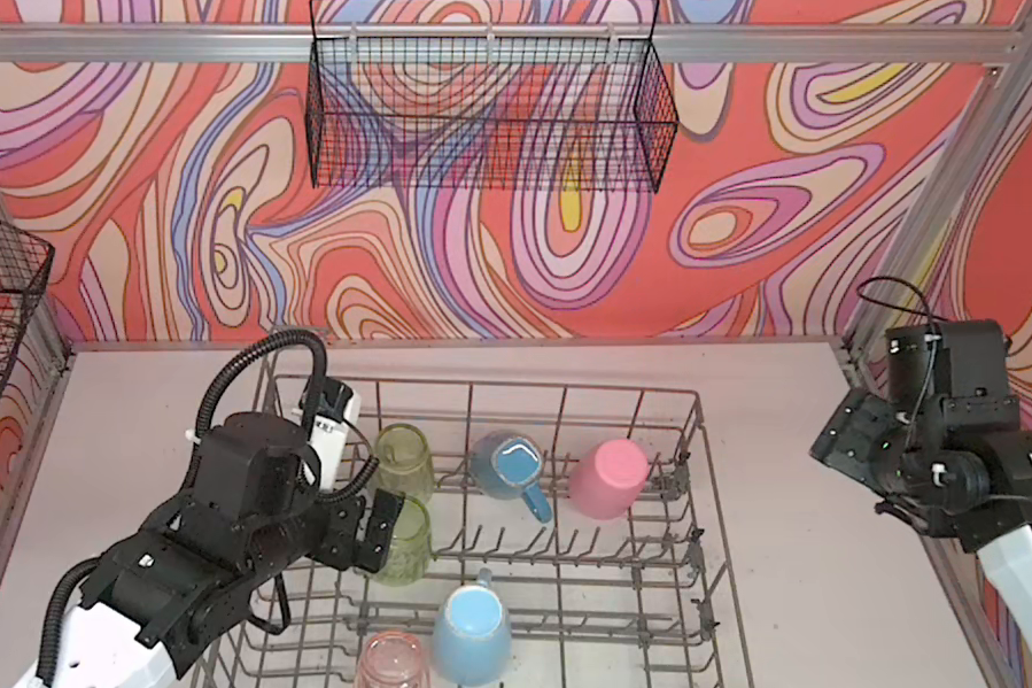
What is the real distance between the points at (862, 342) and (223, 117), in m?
0.97
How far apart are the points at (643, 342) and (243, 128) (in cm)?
64.9
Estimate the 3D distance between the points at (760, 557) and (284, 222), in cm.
73.6
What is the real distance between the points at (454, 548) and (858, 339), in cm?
75.3
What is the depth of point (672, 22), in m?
0.94
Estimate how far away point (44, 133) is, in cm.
102.3
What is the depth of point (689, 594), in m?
0.93
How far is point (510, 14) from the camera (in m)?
0.93
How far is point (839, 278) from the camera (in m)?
1.21
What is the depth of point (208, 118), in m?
1.02
